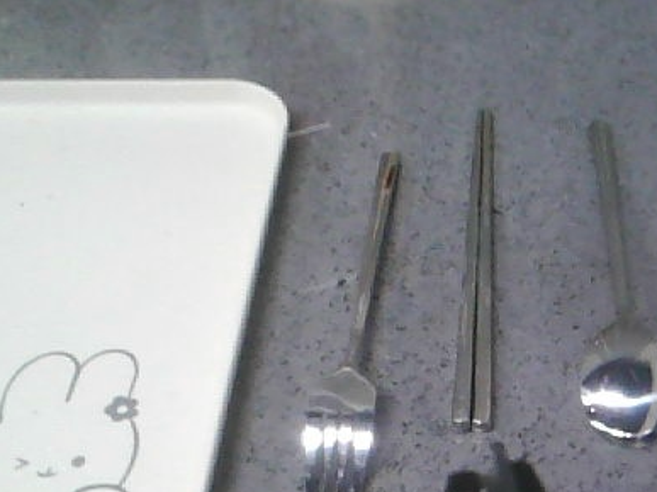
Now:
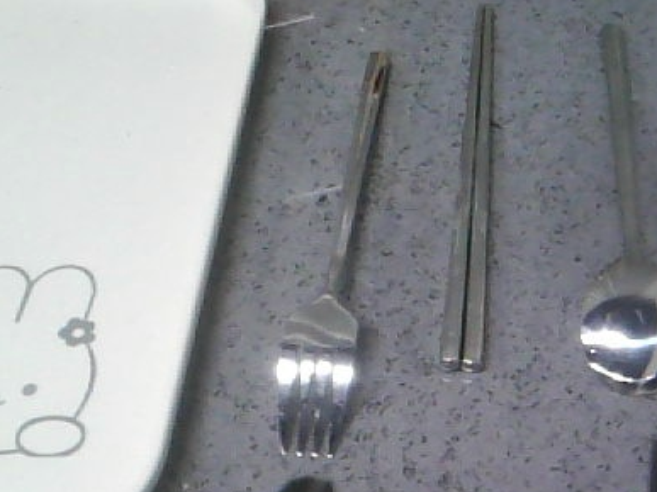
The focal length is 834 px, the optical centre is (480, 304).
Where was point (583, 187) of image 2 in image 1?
[578, 263]
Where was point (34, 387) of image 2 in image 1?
[83, 459]
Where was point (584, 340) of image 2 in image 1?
[584, 399]
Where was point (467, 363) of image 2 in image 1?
[477, 424]
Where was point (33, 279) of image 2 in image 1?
[81, 363]
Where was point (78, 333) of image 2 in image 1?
[123, 409]
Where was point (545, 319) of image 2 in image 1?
[548, 382]
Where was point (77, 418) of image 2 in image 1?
[122, 485]
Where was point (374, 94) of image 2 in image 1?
[386, 189]
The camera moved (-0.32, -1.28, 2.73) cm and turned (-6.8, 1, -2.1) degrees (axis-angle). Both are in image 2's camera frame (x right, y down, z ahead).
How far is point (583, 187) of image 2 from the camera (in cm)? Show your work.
In image 1: (578, 263)
Lens distortion: small
With the camera's turn undone = (578, 263) rotated by (6.8, -1, 2.1) degrees = (568, 166)
Shift in y = 166 - 187 = -21 px
Pixels from centre = 166 - 304 = -138 px
Depth = (focal length * move down - pixels from centre * move ahead) / shift = (834 * (-1.28) - (-138) * 2.73) / (-21) = (-1067.52 - (-376.74)) / (-21) = -690.78 / (-21) = 32.9 cm
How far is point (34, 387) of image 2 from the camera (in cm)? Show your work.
In image 1: (83, 459)
Lens distortion: small
With the camera's turn undone = (83, 459) rotated by (6.8, -1, 2.1) degrees = (67, 344)
Shift in y = 344 - 387 = -43 px
Pixels from centre = 344 - 304 = 40 px
Depth = (focal length * move down - pixels from centre * move ahead) / shift = (834 * (-1.28) - 40 * 2.73) / (-43) = (-1067.52 - 109.2) / (-43) = -1176.72 / (-43) = 27.4 cm
